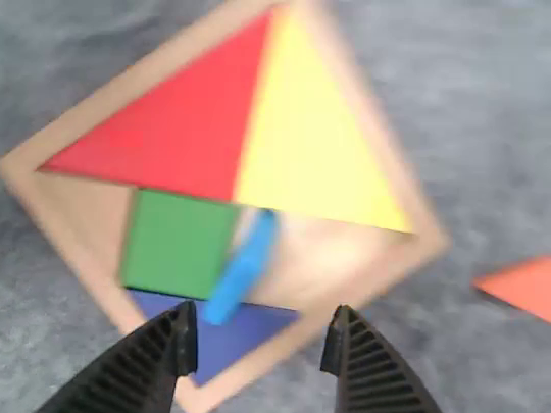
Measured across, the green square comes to four centimetres.
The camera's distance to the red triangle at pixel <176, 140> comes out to sixteen centimetres.
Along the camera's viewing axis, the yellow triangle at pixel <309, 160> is seventeen centimetres out.
